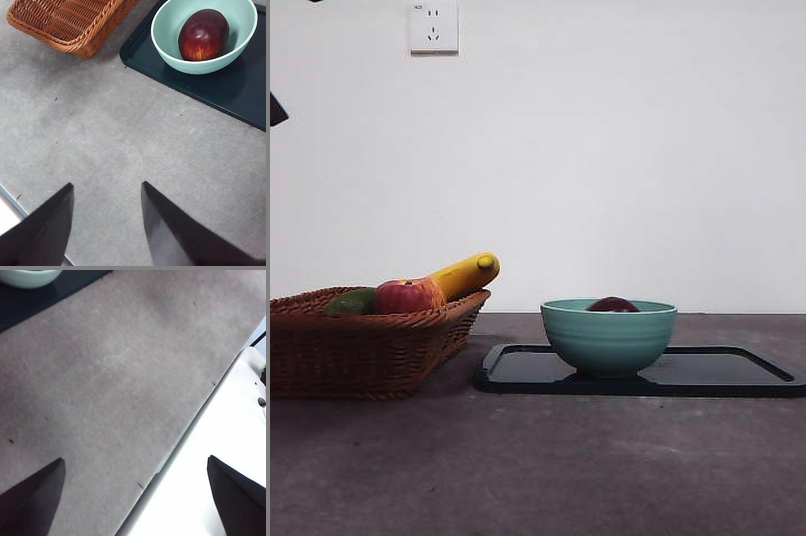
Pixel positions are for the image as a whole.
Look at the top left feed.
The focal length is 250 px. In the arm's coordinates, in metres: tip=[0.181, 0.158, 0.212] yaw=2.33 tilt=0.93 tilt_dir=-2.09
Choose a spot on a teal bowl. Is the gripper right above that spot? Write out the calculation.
Teal bowl: at (164, 28)
Where the gripper would land: (167, 235)
Offset right in the picture ≈ 0.031 m
Offset up in the picture ≈ 0.251 m
Picture right, in the arm's axes = (cos(yaw), sin(yaw)) = (cos(2.33), sin(2.33)) = (-0.688, 0.725)
Picture up, in the arm's axes = (-sin(yaw), cos(yaw)) = (-0.725, -0.688)
Move = offset right × picture right + offset up × picture up = 0.031 × (-0.688, 0.725) + 0.251 × (-0.725, -0.688) = (-0.203, -0.150) m
Goal = tip + move = (0.181, 0.158) + (-0.203, -0.150) = (-0.022, 0.008) m
Distance to move = √((-0.203)² + (-0.150)²) = 0.252 m
Lined up (within 0.02 m)? 0.252 ≥ 0.02, so no
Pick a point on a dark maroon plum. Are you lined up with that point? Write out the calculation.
Dark maroon plum: at (203, 35)
Where the gripper would land: (167, 235)
Offset right in the picture ≈ 0.074 m
Offset up in the picture ≈ 0.207 m
Picture right, in the arm's axes = (cos(yaw), sin(yaw)) = (cos(2.33), sin(2.33)) = (-0.688, 0.725)
Picture up, in the arm's axes = (-sin(yaw), cos(yaw)) = (-0.725, -0.688)
Move = offset right × picture right + offset up × picture up = 0.074 × (-0.688, 0.725) + 0.207 × (-0.725, -0.688) = (-0.201, -0.089) m
Goal = tip + move = (0.181, 0.158) + (-0.201, -0.089) = (-0.020, 0.069) m
Distance to move = √((-0.201)² + (-0.089)²) = 0.220 m
Lined up (within 0.02 m)? 0.220 ≥ 0.02, so no
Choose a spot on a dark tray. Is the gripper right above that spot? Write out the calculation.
Dark tray: at (237, 91)
Where the gripper would land: (167, 235)
Offset right in the picture ≈ 0.104 m
Offset up in the picture ≈ 0.162 m
Picture right, in the arm's axes = (cos(yaw), sin(yaw)) = (cos(2.33), sin(2.33)) = (-0.688, 0.725)
Picture up, in the arm's axes = (-sin(yaw), cos(yaw)) = (-0.725, -0.688)
Move = offset right × picture right + offset up × picture up = 0.104 × (-0.688, 0.725) + 0.162 × (-0.725, -0.688) = (-0.189, -0.036) m
Goal = tip + move = (0.181, 0.158) + (-0.189, -0.036) = (-0.008, 0.122) m
Distance to move = √((-0.189)² + (-0.036)²) = 0.192 m
Lined up (within 0.02 m)? 0.192 ≥ 0.02, so no
